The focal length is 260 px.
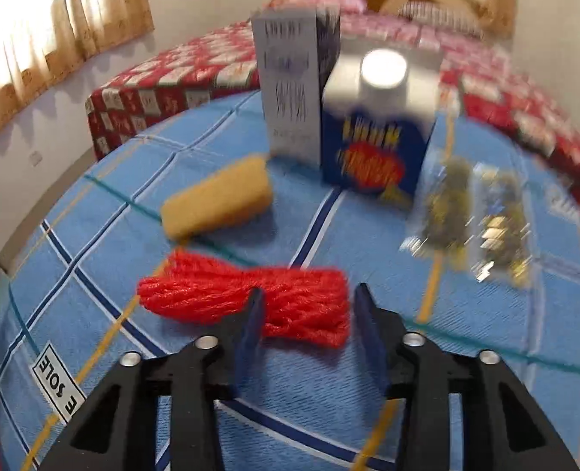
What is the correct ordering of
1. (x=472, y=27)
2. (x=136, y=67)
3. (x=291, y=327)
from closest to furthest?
1. (x=291, y=327)
2. (x=136, y=67)
3. (x=472, y=27)

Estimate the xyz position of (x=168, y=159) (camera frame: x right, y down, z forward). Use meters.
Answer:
(-0.123, -0.075, 0.240)

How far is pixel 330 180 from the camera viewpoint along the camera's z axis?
197mm

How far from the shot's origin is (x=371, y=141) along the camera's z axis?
15.9 cm

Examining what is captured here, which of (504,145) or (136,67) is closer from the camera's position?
(504,145)

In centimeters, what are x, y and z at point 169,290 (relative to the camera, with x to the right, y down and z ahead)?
(-6.7, 3.1, 13.3)

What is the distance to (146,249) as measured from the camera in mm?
179

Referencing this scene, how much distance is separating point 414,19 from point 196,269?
205.6cm

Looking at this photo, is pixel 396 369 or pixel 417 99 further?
pixel 417 99

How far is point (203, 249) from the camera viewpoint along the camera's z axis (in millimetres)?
175

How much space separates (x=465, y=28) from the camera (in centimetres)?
107.9

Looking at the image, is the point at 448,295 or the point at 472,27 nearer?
the point at 448,295

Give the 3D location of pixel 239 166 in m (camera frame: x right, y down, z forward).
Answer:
(-0.033, -0.045, 0.167)

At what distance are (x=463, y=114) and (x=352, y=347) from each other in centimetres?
37.0

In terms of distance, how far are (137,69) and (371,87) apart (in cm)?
97.1

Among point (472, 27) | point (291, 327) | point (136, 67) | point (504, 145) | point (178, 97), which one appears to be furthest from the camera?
point (472, 27)

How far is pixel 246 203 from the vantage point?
0.162 metres

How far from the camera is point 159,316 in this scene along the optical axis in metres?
0.146

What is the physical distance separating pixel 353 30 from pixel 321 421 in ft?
3.673

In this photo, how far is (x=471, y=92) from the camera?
13.18 inches

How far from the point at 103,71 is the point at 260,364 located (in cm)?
208.0

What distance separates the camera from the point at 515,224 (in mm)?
152

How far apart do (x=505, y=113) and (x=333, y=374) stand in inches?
18.38
